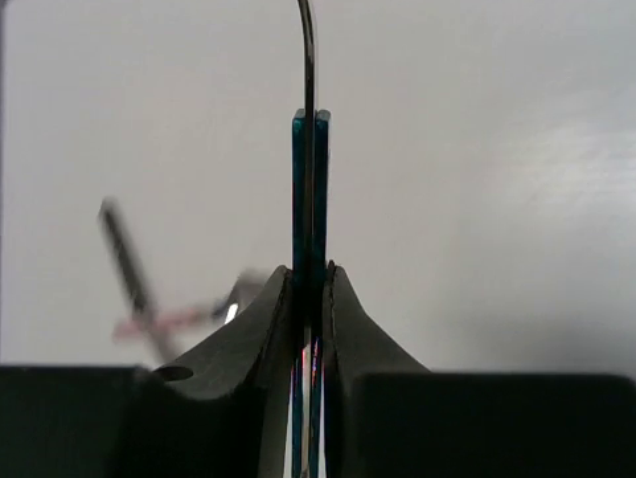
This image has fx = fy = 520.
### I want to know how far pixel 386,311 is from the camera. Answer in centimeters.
28.5 centimeters

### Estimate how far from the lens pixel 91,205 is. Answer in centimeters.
49.1 centimeters

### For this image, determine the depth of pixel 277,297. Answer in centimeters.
11.9 centimeters

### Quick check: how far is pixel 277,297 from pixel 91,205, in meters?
0.426 meters

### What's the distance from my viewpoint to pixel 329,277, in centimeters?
13.6 centimeters

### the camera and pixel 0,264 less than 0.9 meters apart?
Yep

